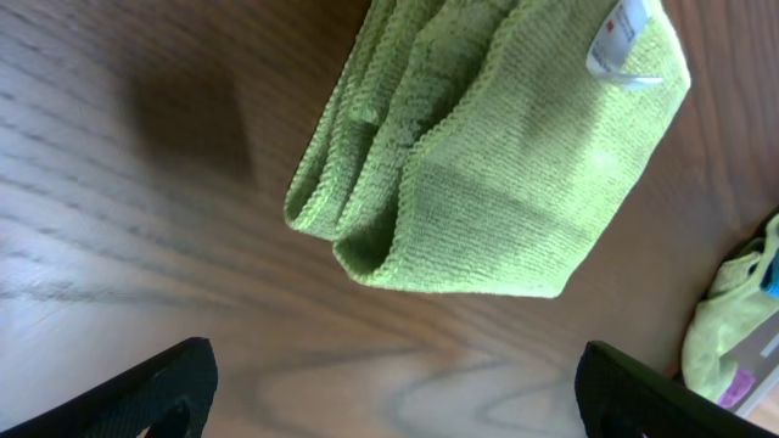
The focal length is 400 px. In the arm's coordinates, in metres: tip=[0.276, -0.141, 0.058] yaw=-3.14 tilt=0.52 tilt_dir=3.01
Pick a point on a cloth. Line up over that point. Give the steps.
Cloth: pixel (469, 170)
Spot straight below the gripper: (297, 226)
Gap right in the image ≈ 0.047 m
Gap up in the image ≈ 0.028 m
Image right, in the arm's axes = (cos(yaw), sin(yaw)) = (cos(-3.14), sin(-3.14)) = (-1.000, -0.002)
Image up, in the arm's axes = (-sin(yaw), cos(yaw)) = (0.002, -1.000)
Move = gap right × image right + gap up × image up = 0.047 × (-1.000, -0.002) + 0.028 × (0.002, -1.000) = (-0.047, -0.028) m
New position = tip + move = (0.276, -0.141) + (-0.047, -0.028) = (0.229, -0.169) m
Distance to move = √((-0.047)² + (-0.028)²) = 0.055 m
Lined up before moving (within 0.02 m)? 0.055 ≥ 0.02, so no
